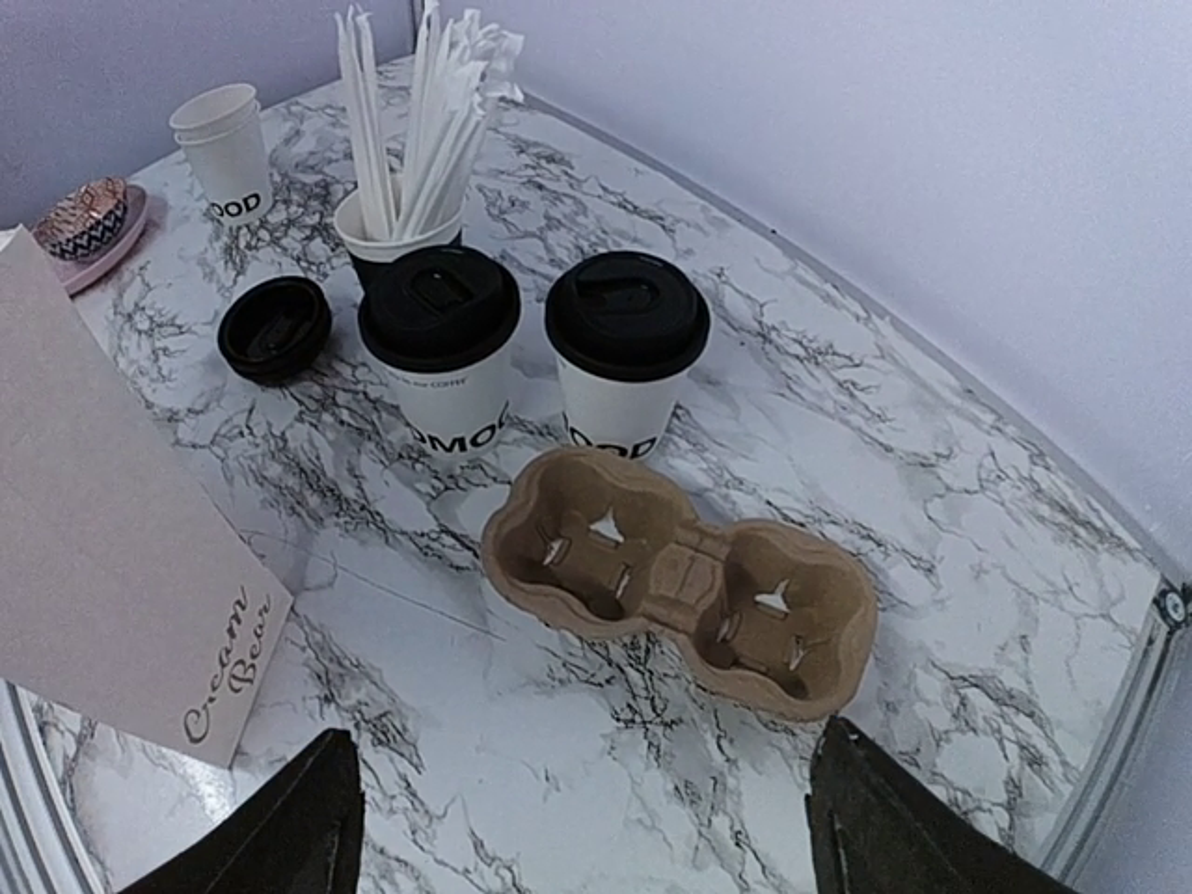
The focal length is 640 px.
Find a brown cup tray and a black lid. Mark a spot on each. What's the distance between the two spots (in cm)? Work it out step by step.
Brown cup tray: at (768, 609), depth ≈ 35.5 cm
Black lid: at (626, 317), depth ≈ 32.0 cm
Offset across the image ≈ 18.2 cm
Depth offset = 35.5 − 32.0 = 3.5 cm
Total distance = √(offset across the image² + depth offset²) = √(18.2² + 3.5²) = 18.5 cm
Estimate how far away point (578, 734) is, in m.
0.315
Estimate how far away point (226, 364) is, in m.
0.456
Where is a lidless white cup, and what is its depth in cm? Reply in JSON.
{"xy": [230, 162], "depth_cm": 50.2}
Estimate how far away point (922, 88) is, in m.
0.395
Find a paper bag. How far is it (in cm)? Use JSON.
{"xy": [142, 619], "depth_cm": 21.2}
